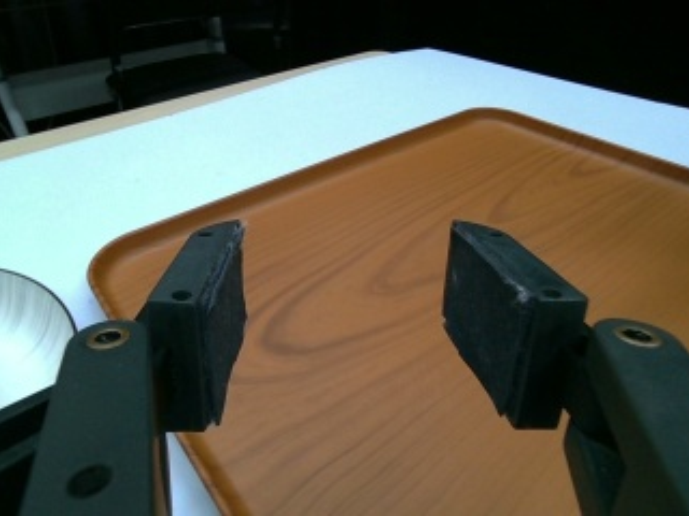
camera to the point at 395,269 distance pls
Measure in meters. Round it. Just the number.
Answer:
0.27
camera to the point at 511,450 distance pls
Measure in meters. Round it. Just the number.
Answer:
0.18
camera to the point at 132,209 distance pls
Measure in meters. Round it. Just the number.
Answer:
0.32
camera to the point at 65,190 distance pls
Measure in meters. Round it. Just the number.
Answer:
0.34
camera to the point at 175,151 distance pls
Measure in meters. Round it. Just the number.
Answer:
0.39
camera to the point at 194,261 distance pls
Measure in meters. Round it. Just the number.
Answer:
0.09
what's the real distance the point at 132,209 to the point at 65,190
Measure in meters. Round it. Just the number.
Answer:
0.07
